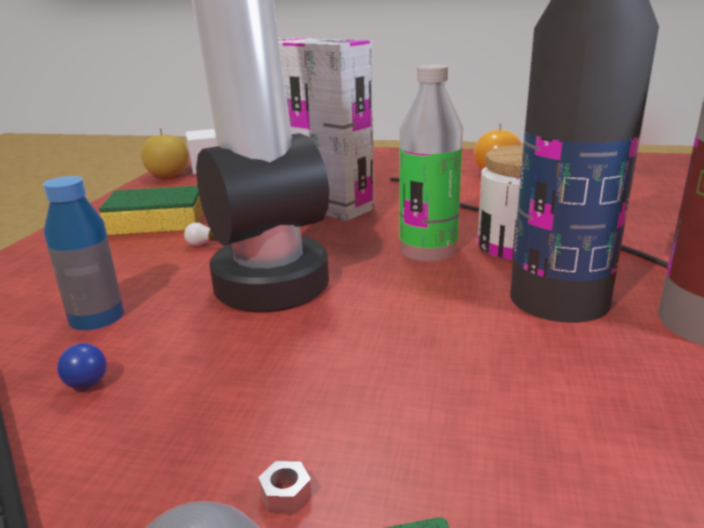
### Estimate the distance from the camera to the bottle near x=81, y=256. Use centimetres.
49.1

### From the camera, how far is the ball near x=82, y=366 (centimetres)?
42.3

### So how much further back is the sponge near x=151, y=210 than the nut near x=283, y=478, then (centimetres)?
37.0

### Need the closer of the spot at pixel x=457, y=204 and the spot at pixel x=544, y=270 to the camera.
spot at pixel x=544, y=270

